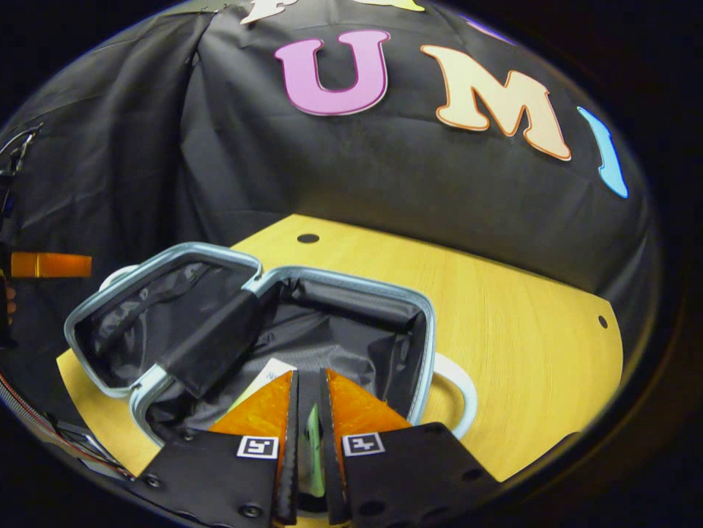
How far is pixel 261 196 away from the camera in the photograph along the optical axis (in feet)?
2.13

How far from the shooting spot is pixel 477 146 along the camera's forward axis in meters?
0.42

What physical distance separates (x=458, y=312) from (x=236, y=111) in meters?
0.80

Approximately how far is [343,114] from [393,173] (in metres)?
0.20

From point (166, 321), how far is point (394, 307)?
33.6cm

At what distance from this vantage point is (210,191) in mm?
685

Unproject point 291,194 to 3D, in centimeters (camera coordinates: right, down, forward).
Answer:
(-16.2, -22.4, 62.1)

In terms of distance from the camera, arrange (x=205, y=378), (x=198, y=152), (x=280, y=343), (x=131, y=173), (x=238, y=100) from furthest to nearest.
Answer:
(x=198, y=152)
(x=238, y=100)
(x=131, y=173)
(x=280, y=343)
(x=205, y=378)

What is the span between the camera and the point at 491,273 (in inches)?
19.23

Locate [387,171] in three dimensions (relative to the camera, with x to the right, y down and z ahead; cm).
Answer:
(9.3, -24.1, 50.9)

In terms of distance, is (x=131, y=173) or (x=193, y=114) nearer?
(x=131, y=173)

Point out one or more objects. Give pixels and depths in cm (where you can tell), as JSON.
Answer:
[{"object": "green tube", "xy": [313, 447]}, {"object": "tabletop", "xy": [519, 308]}, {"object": "suitcase", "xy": [351, 323], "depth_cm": 33.4}]

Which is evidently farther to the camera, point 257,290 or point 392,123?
point 392,123

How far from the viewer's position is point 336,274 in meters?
0.32

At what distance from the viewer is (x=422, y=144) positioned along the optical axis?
45.4 centimetres

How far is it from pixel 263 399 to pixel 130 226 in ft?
2.63

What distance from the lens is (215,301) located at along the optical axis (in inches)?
12.02

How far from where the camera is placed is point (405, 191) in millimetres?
534
